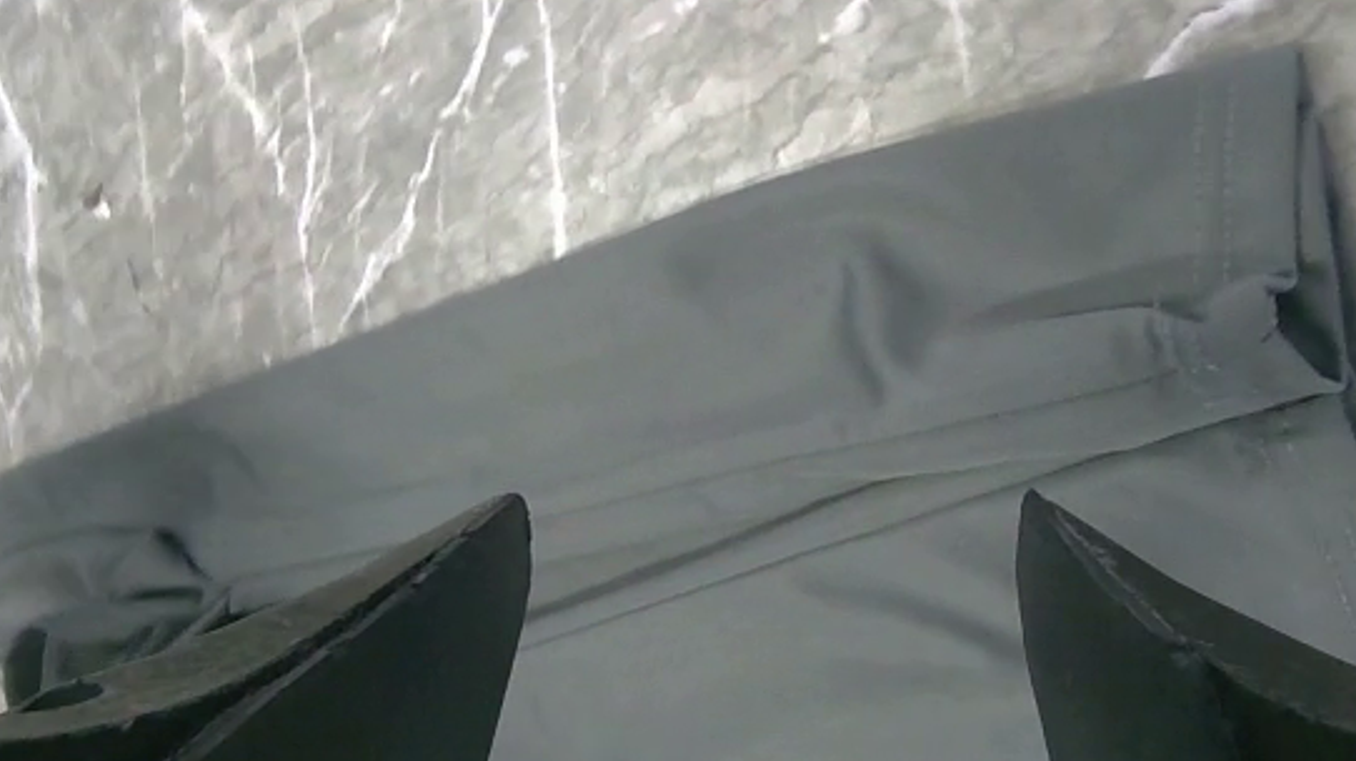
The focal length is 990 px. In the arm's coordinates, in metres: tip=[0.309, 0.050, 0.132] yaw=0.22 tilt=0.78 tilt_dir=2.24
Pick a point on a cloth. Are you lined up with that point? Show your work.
Cloth: pixel (774, 414)
Going straight down, the gripper lands at: (970, 389)
Error right in the image ≈ -0.056 m
Error up in the image ≈ -0.011 m
Image right, in the arm's axes = (cos(yaw), sin(yaw)) = (cos(0.22), sin(0.22)) = (0.976, 0.218)
Image up, in the arm's axes = (-sin(yaw), cos(yaw)) = (-0.218, 0.976)
Move = error right × image right + error up × image up = -0.056 × (0.976, 0.218) + (-0.011) × (-0.218, 0.976) = (-0.052, -0.023) m
Goal = tip + move = (0.309, 0.050) + (-0.052, -0.023) = (0.257, 0.027) m
Distance to move = √((-0.052)² + (-0.023)²) = 0.057 m
Lined up (within 0.02 m)? 0.057 ≥ 0.02, so no
